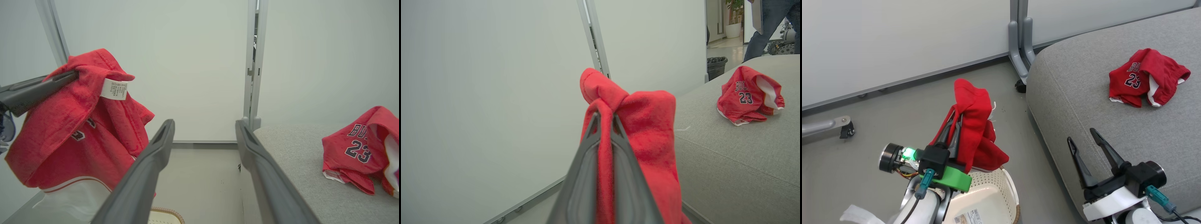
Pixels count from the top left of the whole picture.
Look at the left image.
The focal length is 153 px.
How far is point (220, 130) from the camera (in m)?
0.90
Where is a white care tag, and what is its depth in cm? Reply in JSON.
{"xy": [114, 88], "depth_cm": 19.5}
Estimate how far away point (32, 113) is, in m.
0.17
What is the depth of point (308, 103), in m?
0.77
